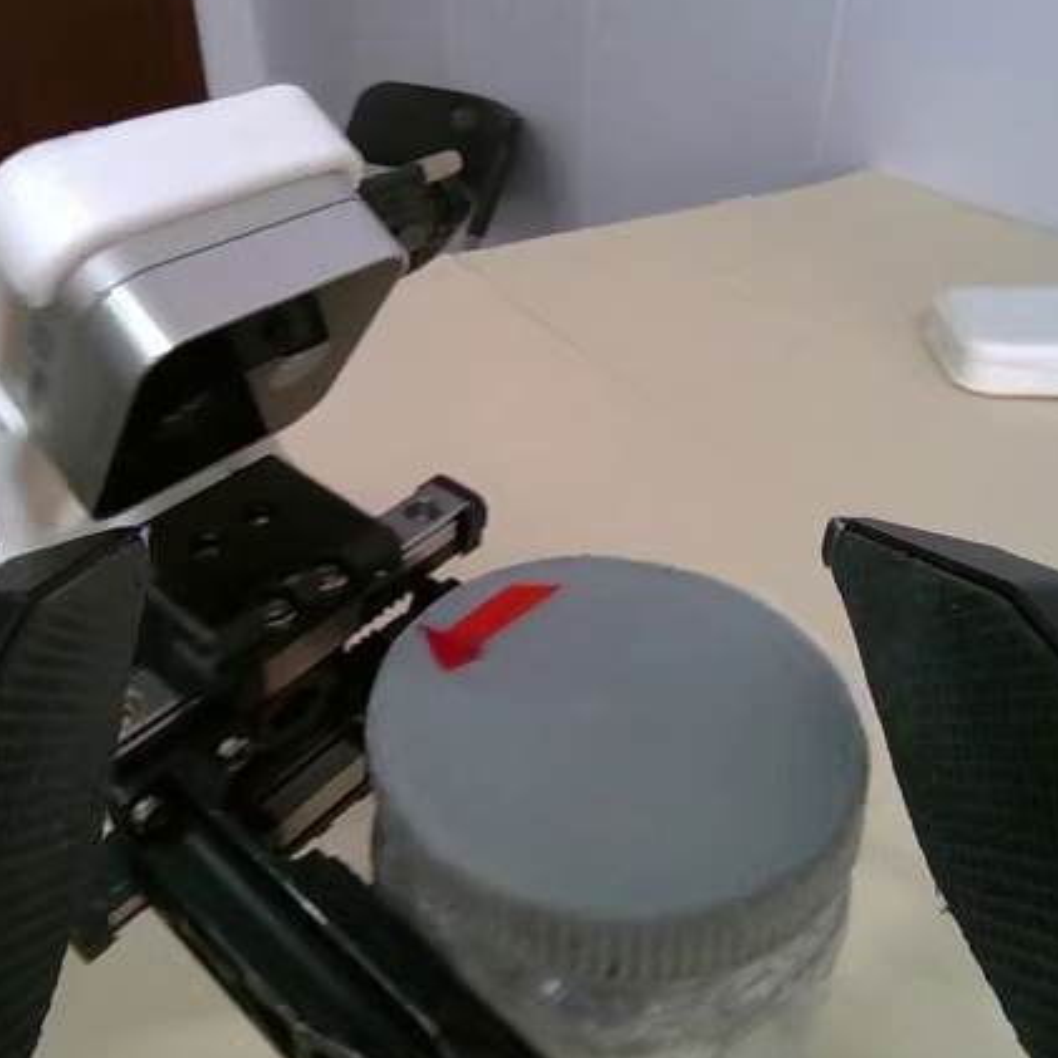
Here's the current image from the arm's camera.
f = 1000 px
> Estimate how far from the lens the grey ribbed lid located at 621,795 is.
Roughly 94 mm.
> Hey, how wide's the grey ribbed lid located at 621,795?
Roughly 49 mm.
